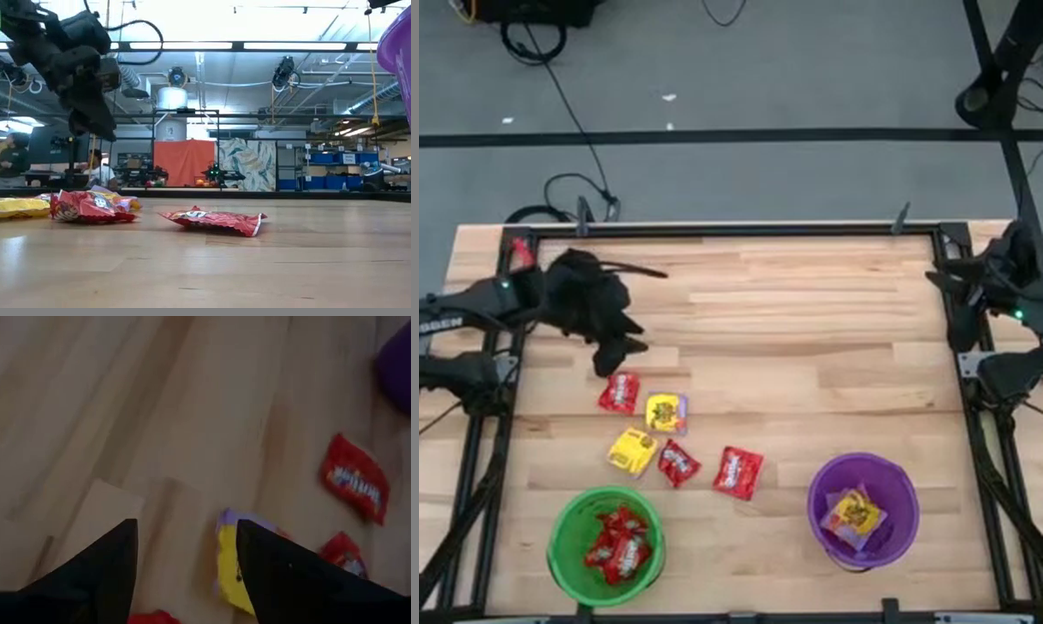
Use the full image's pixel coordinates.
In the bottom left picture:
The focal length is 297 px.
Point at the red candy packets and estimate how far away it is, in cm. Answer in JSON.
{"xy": [355, 479], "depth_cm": 29.9}
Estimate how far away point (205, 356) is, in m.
0.29
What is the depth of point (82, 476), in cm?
21.5
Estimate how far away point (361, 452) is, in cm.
31.8
